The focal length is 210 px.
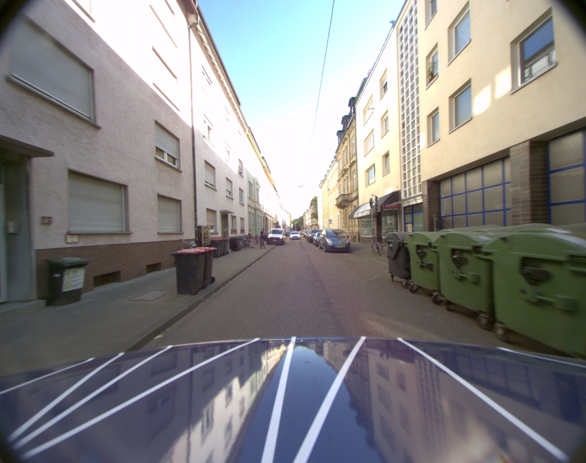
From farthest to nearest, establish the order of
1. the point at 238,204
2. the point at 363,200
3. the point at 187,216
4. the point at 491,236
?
the point at 363,200
the point at 238,204
the point at 187,216
the point at 491,236

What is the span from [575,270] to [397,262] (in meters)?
3.40

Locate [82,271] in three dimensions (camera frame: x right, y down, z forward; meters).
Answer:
(-4.41, 0.79, 4.29)

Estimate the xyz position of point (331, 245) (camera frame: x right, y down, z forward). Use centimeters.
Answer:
(249, 76, 1359)

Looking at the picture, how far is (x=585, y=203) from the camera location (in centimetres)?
491

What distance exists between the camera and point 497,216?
710cm

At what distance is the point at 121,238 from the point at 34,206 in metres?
2.02

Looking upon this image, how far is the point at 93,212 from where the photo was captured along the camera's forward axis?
532 centimetres

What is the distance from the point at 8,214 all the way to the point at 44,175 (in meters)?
0.96

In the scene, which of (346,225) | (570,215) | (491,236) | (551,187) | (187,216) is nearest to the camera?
(491,236)

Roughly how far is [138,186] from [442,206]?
12512 mm

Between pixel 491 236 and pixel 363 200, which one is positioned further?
pixel 363 200

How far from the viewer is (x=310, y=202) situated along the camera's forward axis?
65019 mm

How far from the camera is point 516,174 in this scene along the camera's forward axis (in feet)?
19.6

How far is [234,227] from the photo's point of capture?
17.6 metres

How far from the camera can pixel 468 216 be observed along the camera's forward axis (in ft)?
27.3

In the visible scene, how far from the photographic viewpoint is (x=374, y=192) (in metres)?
16.8

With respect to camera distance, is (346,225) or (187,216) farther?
(346,225)

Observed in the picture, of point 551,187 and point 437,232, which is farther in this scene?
point 437,232

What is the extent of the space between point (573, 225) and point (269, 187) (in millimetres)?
38157

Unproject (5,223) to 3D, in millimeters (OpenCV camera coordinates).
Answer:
(-5161, -191, 3674)

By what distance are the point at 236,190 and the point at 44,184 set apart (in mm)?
13940

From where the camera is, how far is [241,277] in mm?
7933
